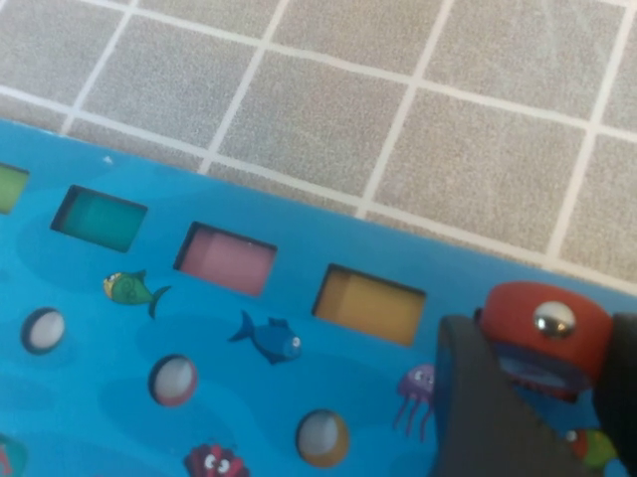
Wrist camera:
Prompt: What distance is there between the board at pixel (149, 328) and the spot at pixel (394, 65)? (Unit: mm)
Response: 100

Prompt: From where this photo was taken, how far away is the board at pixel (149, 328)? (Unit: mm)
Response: 154

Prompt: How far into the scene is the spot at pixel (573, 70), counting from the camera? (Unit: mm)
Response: 165

